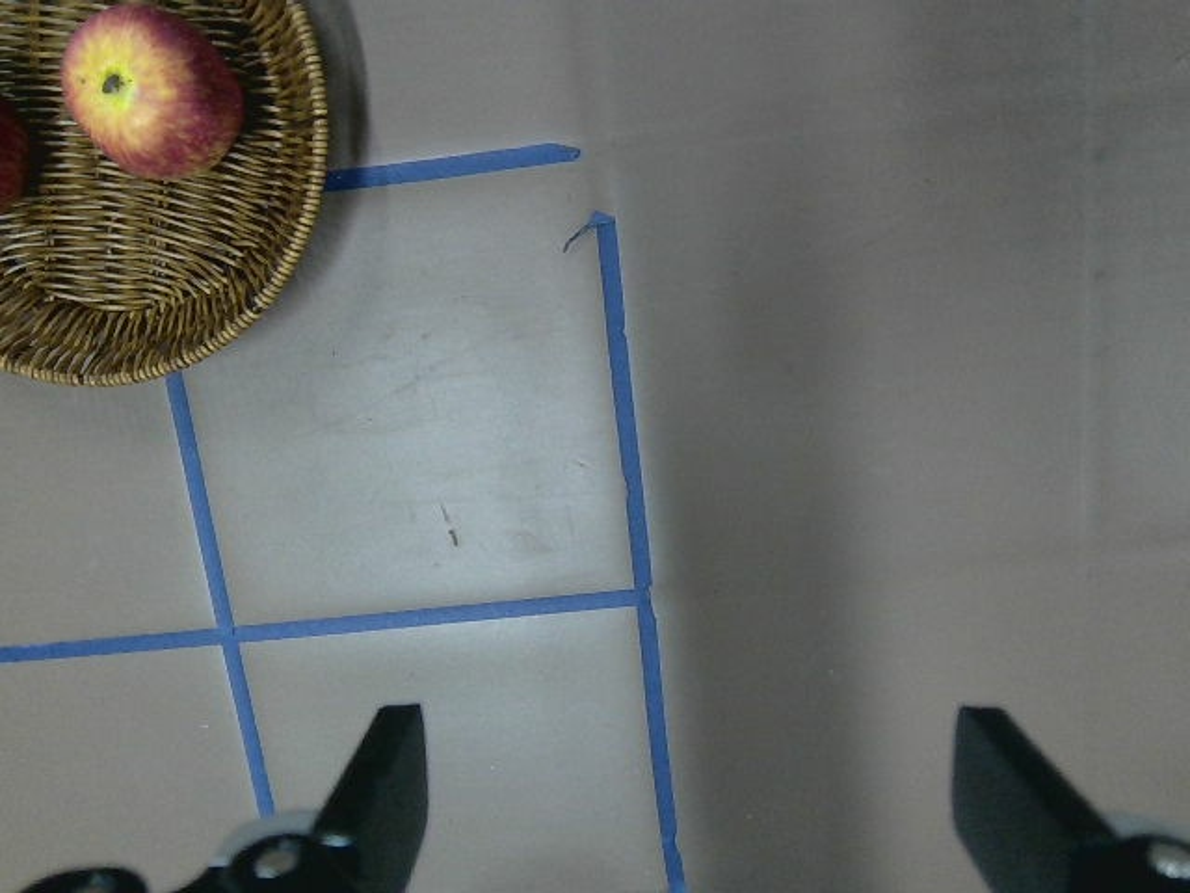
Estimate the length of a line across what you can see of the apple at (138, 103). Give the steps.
True size ≈ 6.7 cm
Endpoints: (97, 145), (206, 36)
Size in the image = √((206 - 97)² + (145 - 36)²) = 154 px
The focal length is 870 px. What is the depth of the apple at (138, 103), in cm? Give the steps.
Depth = focal length × true size / size in the image = 870 × 6.7 / 154 = 37.9 cm
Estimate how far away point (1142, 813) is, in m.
0.500
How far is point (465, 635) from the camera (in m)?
0.486
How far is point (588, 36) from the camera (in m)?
0.412
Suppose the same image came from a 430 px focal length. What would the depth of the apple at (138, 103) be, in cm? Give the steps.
Depth = focal length × true size / size in the image = 430 × 6.7 / 154 = 18.7 cm
